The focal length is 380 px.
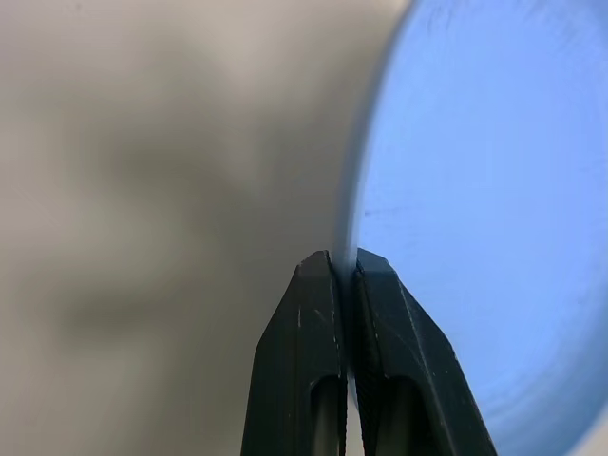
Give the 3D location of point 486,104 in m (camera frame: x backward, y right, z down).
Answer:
(-0.128, 0.063, -0.043)

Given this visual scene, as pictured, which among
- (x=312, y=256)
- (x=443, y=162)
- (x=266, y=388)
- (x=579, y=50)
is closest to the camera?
(x=266, y=388)

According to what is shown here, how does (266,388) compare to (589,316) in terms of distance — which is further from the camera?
(589,316)

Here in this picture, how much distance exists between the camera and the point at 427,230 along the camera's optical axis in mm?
118

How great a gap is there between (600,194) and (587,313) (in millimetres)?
56

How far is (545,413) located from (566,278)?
0.059 metres

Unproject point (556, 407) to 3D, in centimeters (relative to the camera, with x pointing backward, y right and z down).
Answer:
(-15.5, 10.6, 7.4)

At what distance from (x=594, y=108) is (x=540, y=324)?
0.098 meters

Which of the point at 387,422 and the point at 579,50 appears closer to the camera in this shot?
the point at 387,422

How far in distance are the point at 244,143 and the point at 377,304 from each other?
0.085m

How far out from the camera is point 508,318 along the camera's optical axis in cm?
14.7

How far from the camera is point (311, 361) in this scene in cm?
6.2

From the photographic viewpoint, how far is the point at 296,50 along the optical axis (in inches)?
5.66

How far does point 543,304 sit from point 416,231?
3.46 inches

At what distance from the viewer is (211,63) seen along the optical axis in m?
0.132

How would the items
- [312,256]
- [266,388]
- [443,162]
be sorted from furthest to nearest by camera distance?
[443,162], [312,256], [266,388]

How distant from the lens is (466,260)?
12.9cm

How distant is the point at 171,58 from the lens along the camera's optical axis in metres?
0.126

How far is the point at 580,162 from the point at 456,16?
0.316ft

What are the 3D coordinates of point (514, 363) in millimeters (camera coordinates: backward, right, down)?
(-154, 87, 55)

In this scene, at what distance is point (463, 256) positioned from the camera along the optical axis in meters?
0.128

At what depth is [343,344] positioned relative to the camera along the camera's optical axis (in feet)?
0.214

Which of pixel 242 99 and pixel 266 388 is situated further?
pixel 242 99
